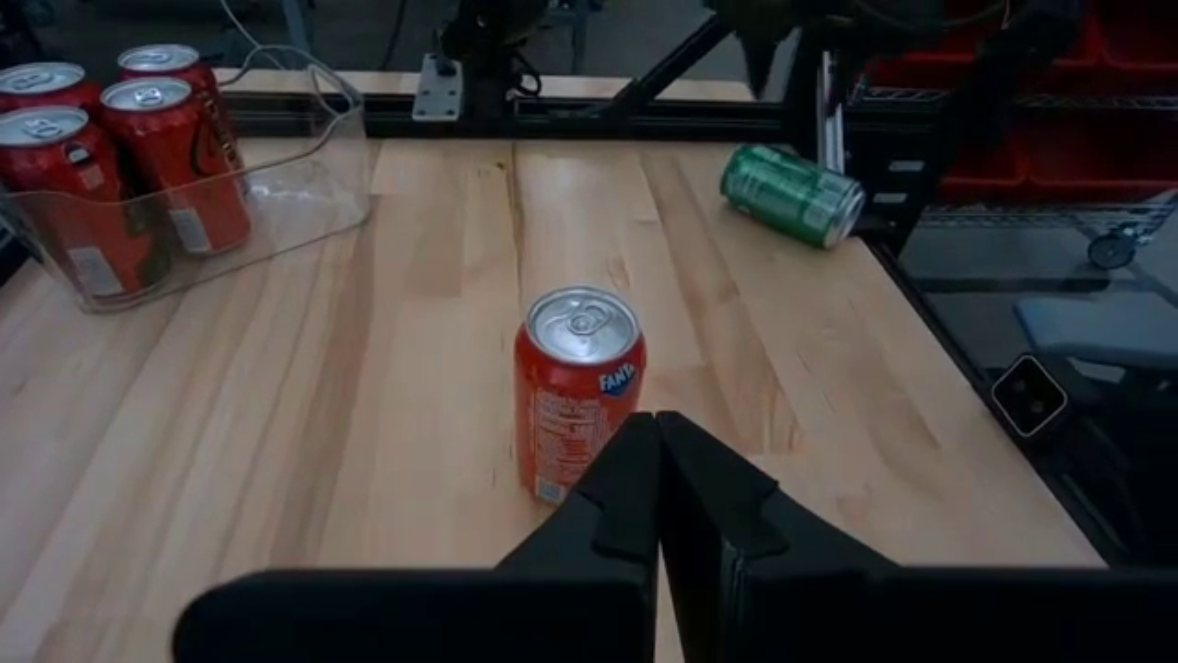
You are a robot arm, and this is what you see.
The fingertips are 229 mm off the table.
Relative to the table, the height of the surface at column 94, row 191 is 92 mm.
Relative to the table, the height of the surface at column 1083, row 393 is 55 mm.
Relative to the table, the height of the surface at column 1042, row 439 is 20 mm.
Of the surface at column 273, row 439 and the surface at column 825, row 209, the surface at column 825, row 209 is higher.
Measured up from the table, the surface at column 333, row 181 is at 46 mm.
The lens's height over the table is 319 mm.
